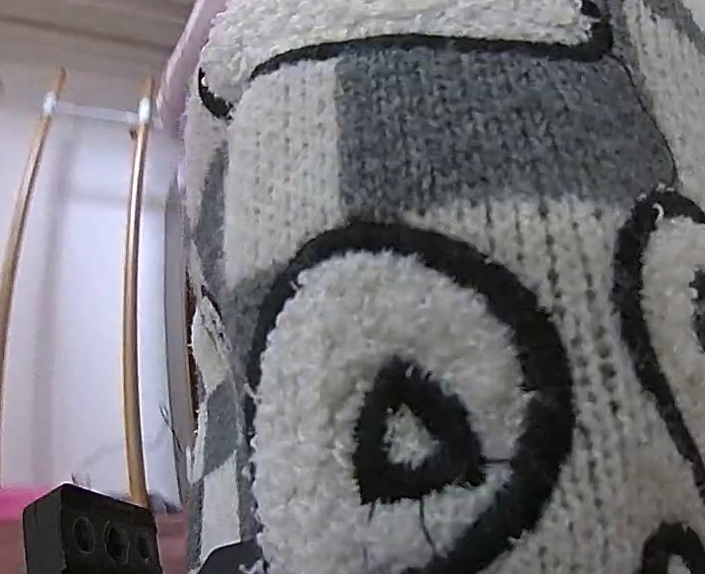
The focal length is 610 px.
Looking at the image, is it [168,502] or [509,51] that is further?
[168,502]

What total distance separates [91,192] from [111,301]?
55.6cm

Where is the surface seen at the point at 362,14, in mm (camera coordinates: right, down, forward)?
(0, -42, 87)

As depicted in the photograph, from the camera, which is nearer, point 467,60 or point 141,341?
point 467,60

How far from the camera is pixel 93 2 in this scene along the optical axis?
101.69 inches

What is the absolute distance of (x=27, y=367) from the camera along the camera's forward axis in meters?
1.95

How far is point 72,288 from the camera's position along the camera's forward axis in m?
2.20

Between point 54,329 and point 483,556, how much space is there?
2311mm

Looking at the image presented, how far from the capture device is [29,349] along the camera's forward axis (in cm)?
199.2

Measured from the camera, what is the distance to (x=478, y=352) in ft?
0.22

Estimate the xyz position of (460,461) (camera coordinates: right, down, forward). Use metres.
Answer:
(0.012, 0.020, 0.066)

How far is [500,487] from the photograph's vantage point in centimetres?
6.4

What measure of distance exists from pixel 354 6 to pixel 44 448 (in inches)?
83.55

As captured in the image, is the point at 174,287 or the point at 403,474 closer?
the point at 403,474

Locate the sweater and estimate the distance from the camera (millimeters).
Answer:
(473, 329), 69 millimeters

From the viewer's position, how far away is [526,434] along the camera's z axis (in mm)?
64

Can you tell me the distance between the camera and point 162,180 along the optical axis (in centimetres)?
261.9
